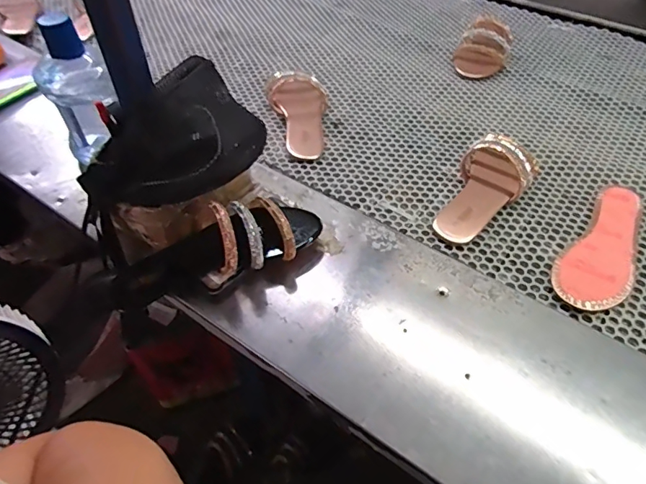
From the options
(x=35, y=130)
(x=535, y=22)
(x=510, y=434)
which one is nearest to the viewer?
(x=510, y=434)

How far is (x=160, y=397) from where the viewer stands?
114.7 cm

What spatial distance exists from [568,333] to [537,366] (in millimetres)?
63

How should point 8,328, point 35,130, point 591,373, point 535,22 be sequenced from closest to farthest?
point 591,373
point 8,328
point 35,130
point 535,22

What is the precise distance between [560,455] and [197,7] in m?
1.234

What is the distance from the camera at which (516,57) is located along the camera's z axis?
3.217 ft

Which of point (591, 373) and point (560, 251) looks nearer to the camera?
point (591, 373)

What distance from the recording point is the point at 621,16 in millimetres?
1224

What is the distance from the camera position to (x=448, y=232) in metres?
0.643

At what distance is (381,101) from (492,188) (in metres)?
0.311

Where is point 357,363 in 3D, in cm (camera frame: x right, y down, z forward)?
(3.6, 12.8, 49.2)

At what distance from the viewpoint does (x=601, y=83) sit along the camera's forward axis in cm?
91.9

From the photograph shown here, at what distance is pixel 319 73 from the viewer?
947 millimetres

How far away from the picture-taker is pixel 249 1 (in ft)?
3.933

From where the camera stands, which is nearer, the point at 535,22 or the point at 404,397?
the point at 404,397

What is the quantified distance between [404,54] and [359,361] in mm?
768

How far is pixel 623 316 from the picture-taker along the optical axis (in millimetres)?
564

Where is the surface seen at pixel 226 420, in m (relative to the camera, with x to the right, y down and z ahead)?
(-0.249, 0.464, 1.208)

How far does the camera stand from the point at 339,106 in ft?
2.827

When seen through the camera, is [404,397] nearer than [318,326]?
Yes

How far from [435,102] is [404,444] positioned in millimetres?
665

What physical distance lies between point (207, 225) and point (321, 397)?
0.256 m

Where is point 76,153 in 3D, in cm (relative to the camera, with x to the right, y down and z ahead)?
(-37.0, -13.3, 70.1)
